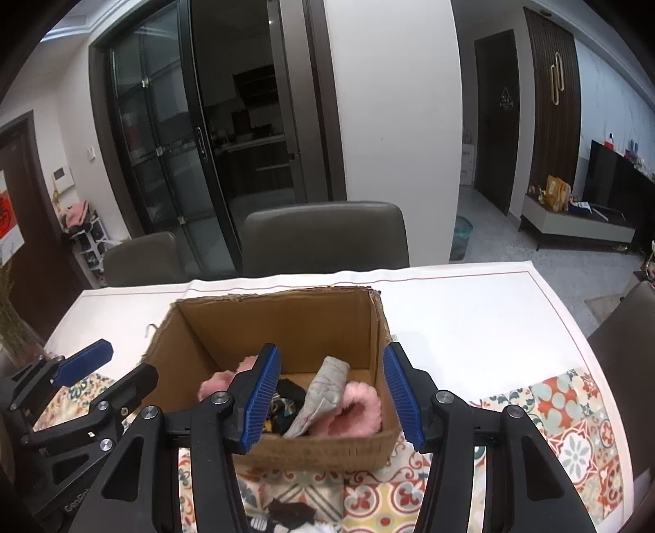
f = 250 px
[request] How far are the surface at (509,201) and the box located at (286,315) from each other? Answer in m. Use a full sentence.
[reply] The direct distance between the surface at (509,201) and the box located at (286,315) works out to 2.82 metres.
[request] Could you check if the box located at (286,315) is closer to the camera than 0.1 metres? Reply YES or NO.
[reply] NO
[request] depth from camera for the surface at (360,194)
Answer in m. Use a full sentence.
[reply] Judging by eye, the surface at (360,194) is 1.21 metres from the camera.
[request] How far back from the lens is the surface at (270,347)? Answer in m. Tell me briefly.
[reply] The depth of the surface at (270,347) is 0.12 metres.
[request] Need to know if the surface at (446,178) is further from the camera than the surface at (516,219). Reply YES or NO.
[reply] NO
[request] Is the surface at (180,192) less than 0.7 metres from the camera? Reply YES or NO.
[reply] NO
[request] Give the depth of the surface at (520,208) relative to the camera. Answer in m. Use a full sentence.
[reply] The camera sees the surface at (520,208) at a depth of 1.90 metres.
